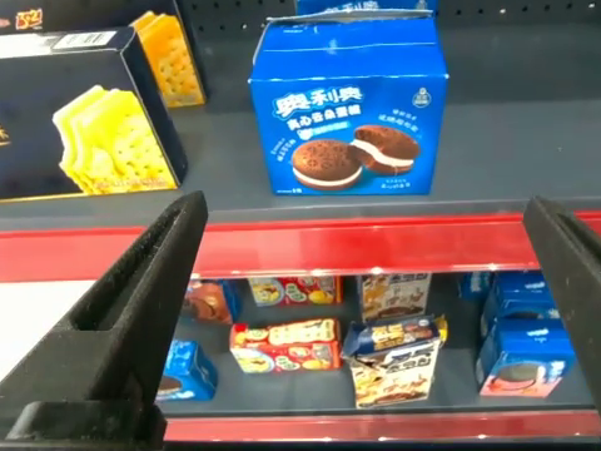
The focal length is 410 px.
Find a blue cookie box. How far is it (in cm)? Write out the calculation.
Position in the image: (348, 75)
Endpoints: (255, 104), (444, 102)
Size in pixels = √((444 − 255)² + (104 − 102)²) = 189 px
Physical size ≈ 11.3 cm
Distance from the camera = focal length × physical size / size in pixels = 410 × 11.3 / 189 = 24.5 cm
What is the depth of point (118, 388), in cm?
7.4
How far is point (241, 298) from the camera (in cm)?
71.3
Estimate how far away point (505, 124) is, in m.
0.34
